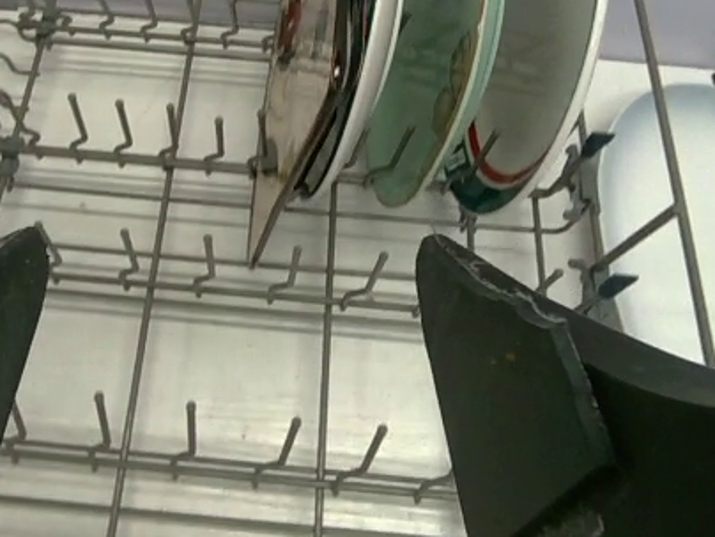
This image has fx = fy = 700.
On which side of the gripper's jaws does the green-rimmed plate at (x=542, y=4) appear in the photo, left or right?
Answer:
Right.
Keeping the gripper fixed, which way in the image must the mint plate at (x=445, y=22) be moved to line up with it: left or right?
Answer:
Left.
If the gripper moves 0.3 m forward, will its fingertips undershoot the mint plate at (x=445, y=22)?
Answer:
No.
